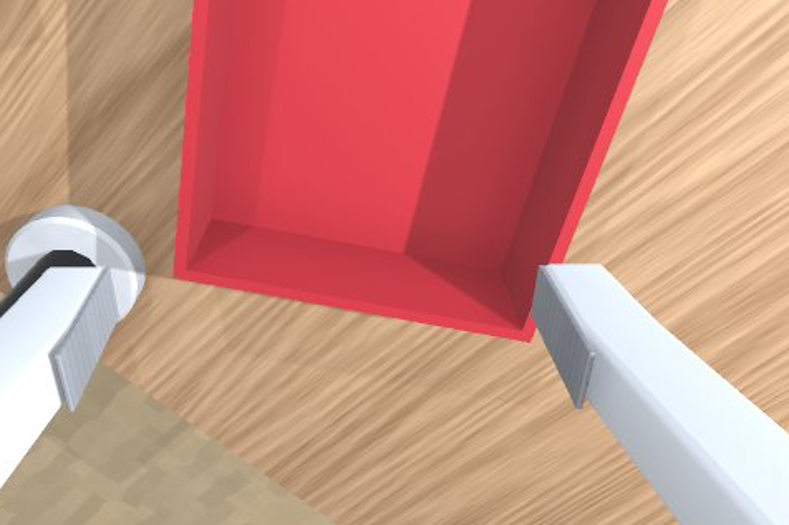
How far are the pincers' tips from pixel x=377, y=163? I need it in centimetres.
28.7cm
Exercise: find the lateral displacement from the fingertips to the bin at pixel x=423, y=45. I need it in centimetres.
Right by 5.6cm
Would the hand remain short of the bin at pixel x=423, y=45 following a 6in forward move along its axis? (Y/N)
Y
